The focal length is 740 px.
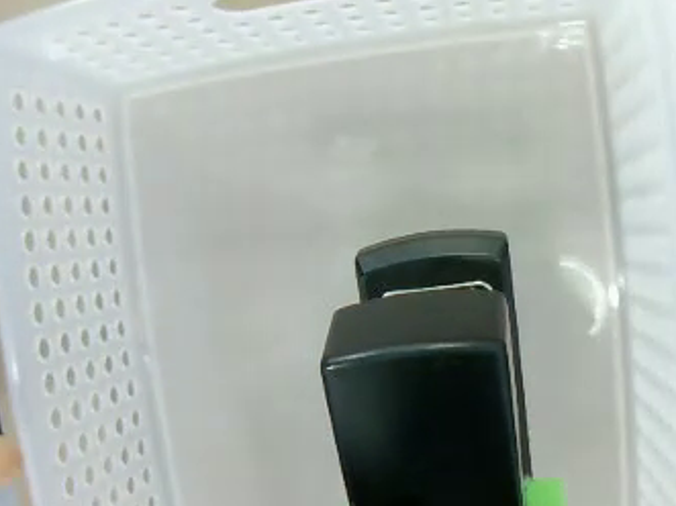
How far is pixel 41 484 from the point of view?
0.741ft

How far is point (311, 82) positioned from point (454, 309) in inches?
7.17

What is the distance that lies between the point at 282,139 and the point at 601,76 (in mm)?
119

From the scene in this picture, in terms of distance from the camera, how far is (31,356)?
23.1cm

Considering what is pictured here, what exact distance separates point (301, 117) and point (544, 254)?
102 millimetres

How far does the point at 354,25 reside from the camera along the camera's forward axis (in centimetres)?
25.0

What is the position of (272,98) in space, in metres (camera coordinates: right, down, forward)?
(-0.025, -0.058, 0.276)

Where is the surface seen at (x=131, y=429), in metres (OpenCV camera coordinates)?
(-0.081, 0.067, 0.274)

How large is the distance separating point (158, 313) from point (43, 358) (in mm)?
62

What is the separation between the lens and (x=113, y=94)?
28.5cm

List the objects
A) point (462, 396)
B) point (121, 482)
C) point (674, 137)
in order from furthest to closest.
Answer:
point (121, 482) > point (674, 137) > point (462, 396)

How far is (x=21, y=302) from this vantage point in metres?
0.230

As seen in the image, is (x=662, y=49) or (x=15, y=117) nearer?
(x=662, y=49)

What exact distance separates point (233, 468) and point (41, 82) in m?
0.164

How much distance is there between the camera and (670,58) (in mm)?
180

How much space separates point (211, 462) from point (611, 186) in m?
0.188

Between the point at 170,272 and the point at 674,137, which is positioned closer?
the point at 674,137

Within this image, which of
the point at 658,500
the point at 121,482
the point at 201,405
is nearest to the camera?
the point at 658,500

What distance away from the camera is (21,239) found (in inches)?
9.12

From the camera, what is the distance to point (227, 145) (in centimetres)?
28.1

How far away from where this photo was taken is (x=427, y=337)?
4.01 inches

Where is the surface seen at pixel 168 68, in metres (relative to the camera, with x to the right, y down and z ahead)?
(-0.065, -0.071, 0.274)

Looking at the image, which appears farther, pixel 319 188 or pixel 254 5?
pixel 319 188
